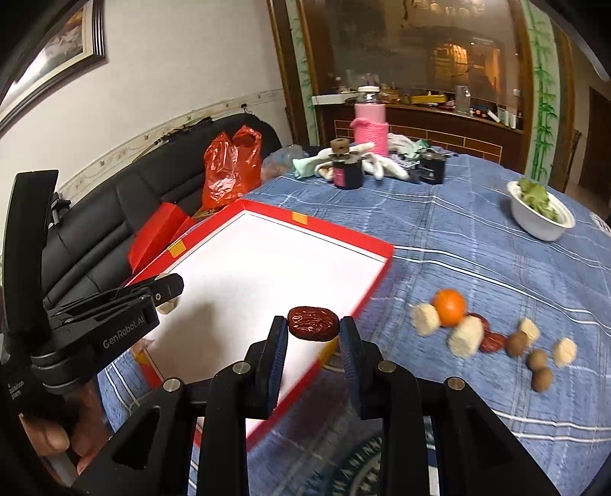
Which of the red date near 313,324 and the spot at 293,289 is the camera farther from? the spot at 293,289
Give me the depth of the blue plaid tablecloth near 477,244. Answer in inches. ~10.2 inches
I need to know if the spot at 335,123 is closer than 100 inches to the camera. yep
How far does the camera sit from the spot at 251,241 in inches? ~12.6 inches
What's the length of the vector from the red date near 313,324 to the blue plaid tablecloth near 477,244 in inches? ~10.6 inches
